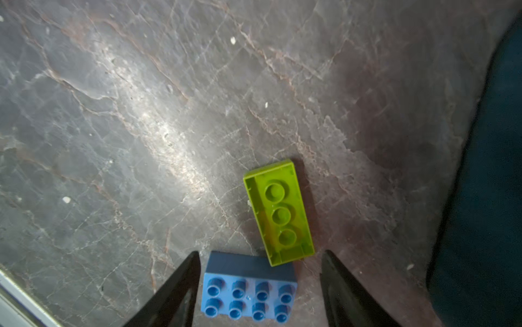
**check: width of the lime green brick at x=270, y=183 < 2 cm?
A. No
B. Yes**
A

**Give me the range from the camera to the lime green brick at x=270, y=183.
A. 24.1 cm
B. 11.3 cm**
B

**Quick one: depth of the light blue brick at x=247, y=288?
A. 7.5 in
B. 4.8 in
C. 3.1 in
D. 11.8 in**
B

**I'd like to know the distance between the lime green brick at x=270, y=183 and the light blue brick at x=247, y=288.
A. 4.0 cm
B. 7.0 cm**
B

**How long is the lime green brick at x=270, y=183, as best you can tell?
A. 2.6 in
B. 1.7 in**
A

